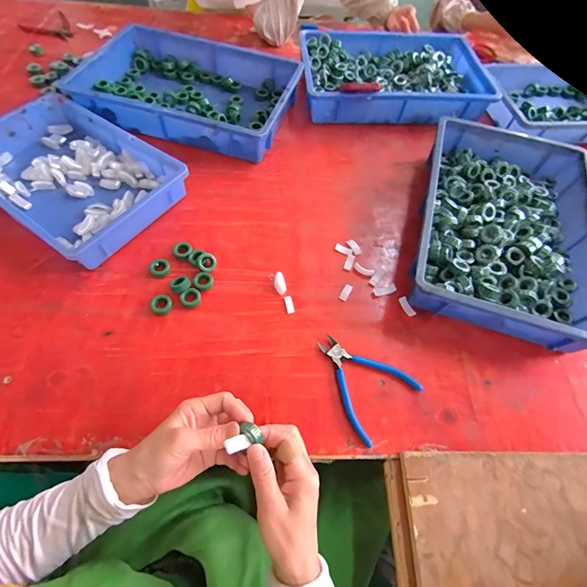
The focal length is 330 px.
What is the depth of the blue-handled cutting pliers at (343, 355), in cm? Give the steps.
Edge pixels: (329, 335), (371, 448)
Physical size parallel to the image plane ≈ 17.0 cm
Apparent size = √((371 − 329)² + (448 − 335)²) = 121 px
Distance = focal length × physical size ÷ apparent size = 330 × 17.0 ÷ 121 = 46.4 cm
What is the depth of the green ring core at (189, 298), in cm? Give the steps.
Edge pixels: (179, 298), (201, 298)
Physical size parallel to the image plane ≈ 3.4 cm
Apparent size = 201 − 179 = 22 px
Distance = focal length × physical size ÷ apparent size = 330 × 3.4 ÷ 22 = 51.0 cm
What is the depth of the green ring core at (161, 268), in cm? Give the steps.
Edge pixels: (148, 268), (170, 268)
Physical size parallel to the image plane ≈ 3.6 cm
Apparent size = 170 − 148 = 22 px
Distance = focal length × physical size ÷ apparent size = 330 × 3.6 ÷ 22 = 54.0 cm
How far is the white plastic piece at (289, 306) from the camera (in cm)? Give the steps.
Edge pixels: (287, 295), (291, 313)
Physical size parallel to the image plane ≈ 3.0 cm
Apparent size = √((291 − 287)² + (313 − 295)²) = 18 px
Distance = focal length × physical size ÷ apparent size = 330 × 3.0 ÷ 18 = 55.0 cm
